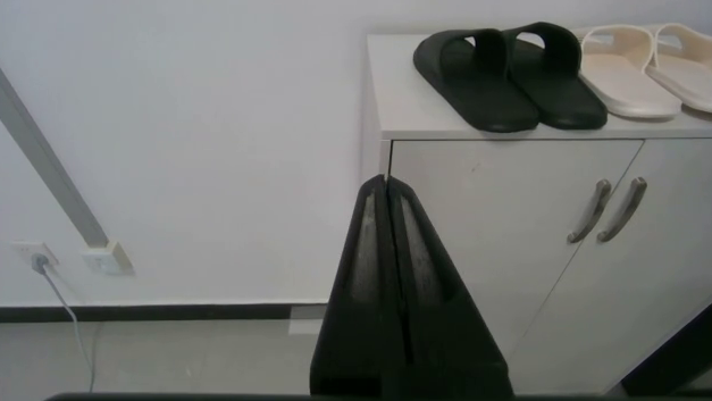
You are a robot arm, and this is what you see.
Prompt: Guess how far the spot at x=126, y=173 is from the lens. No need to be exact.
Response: Around 62 cm

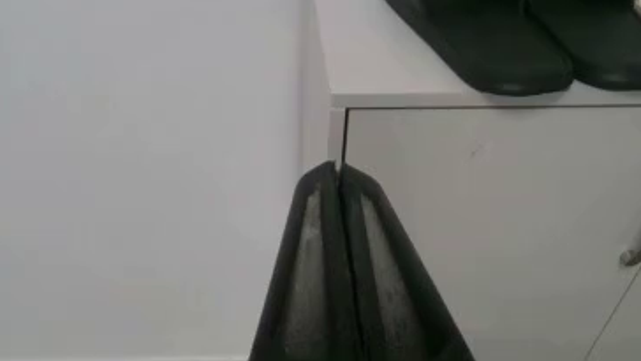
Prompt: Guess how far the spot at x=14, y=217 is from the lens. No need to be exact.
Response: Around 66 cm

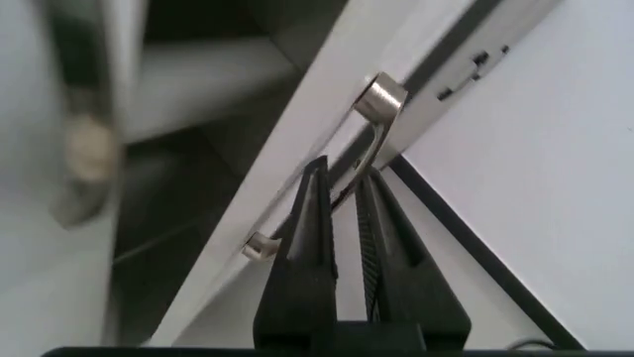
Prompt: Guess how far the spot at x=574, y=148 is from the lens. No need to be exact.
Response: Around 69 cm

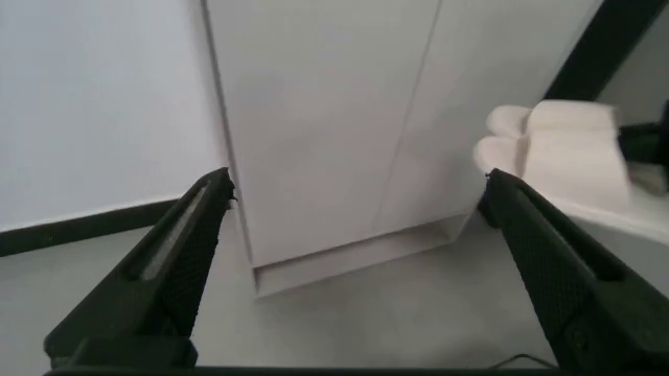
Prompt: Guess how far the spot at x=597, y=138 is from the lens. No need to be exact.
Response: Around 25 cm

